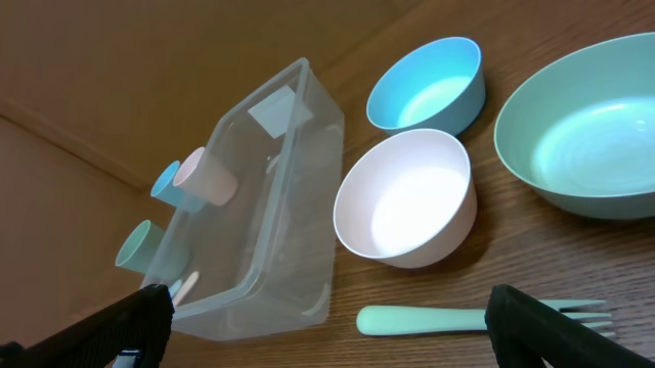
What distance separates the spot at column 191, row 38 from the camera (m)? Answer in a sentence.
From the viewpoint of this photo, the spot at column 191, row 38 is 0.616 m away.
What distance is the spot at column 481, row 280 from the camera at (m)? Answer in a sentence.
Along the camera's viewing axis, the spot at column 481, row 280 is 0.225 m out.
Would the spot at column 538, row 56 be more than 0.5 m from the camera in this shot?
Nope
